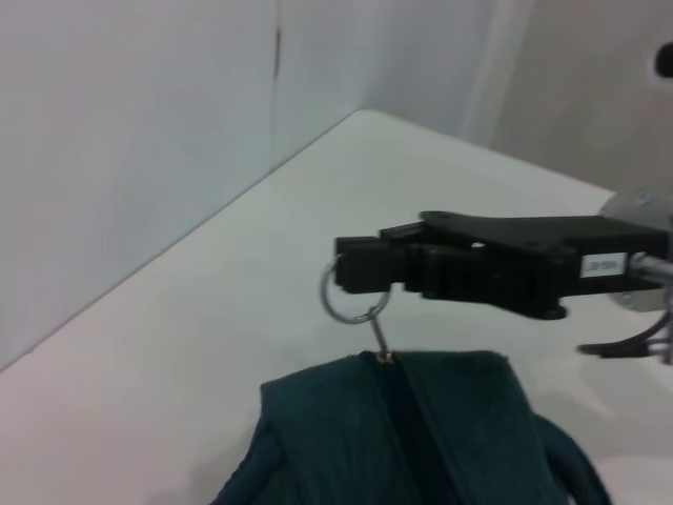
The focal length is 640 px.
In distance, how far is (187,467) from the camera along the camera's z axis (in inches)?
14.72

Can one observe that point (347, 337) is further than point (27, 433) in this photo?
Yes

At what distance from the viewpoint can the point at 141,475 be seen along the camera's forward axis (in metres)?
0.368

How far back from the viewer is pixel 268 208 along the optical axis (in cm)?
58.3

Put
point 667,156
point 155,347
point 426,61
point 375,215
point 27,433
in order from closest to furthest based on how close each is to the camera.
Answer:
point 27,433 → point 155,347 → point 375,215 → point 426,61 → point 667,156

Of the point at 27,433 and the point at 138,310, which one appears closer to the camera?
the point at 27,433

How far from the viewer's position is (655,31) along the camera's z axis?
1168mm

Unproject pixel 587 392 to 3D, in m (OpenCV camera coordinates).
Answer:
(0.182, 0.097, 0.456)

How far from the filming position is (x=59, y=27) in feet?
1.105

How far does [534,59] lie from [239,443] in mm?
1130

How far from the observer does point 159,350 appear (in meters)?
0.439

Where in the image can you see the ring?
[351,303]

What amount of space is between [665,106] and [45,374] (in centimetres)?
118.6

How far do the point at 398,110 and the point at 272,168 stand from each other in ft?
0.969

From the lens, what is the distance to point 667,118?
1.213 m

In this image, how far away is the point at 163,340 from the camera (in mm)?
447

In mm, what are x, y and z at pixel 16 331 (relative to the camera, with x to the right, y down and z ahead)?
(-198, 49, 409)

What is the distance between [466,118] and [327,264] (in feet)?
2.454
